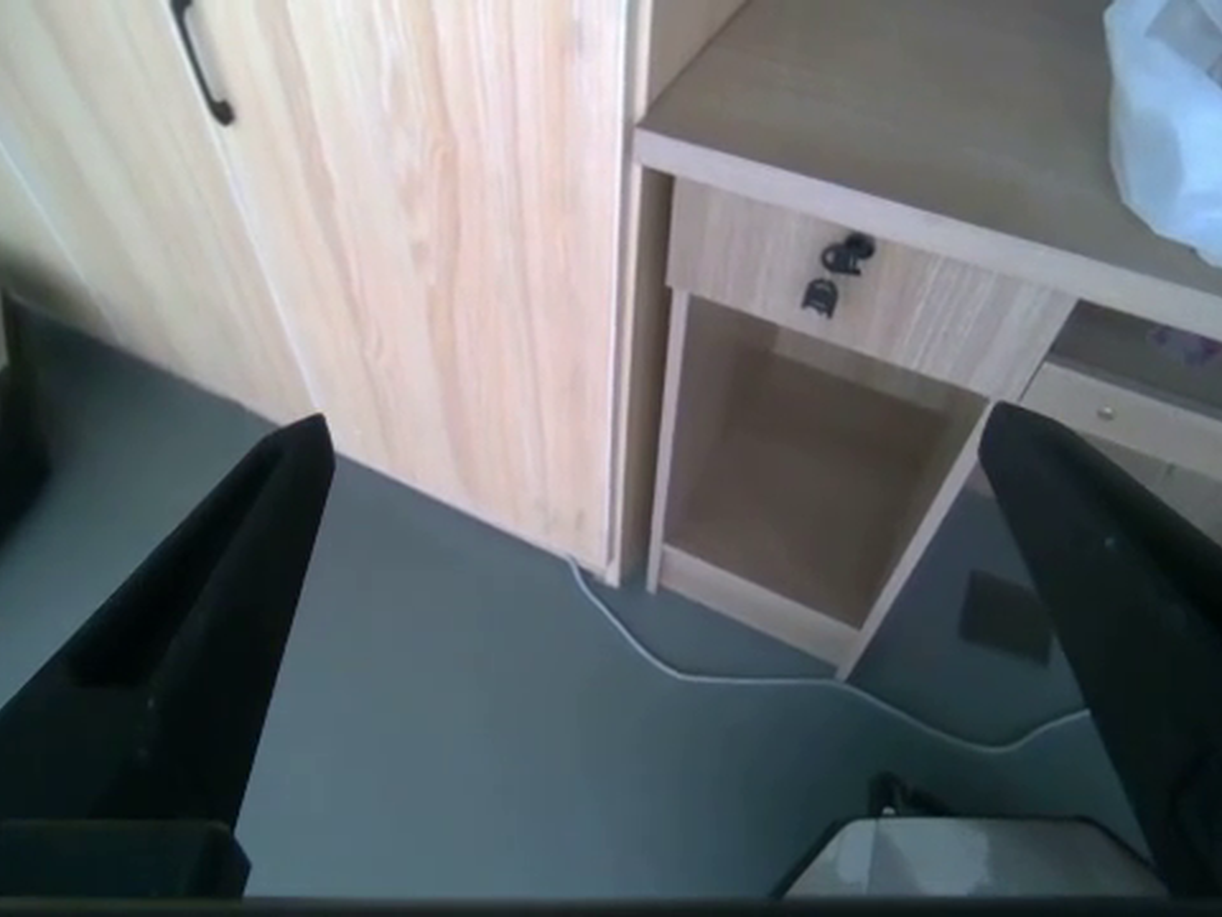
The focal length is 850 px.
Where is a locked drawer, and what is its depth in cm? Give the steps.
Position in the image: (958, 322)
Endpoints: (670, 235), (1047, 351)
Apparent size = √((1047 − 670)² + (351 − 235)²) = 394 px
Physical size ≈ 29.1 cm
Distance from the camera = focal length × physical size / apparent size = 850 × 29.1 / 394 = 62.8 cm
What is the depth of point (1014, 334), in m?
0.606
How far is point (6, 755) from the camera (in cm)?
7.6
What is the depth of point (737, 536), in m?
1.059
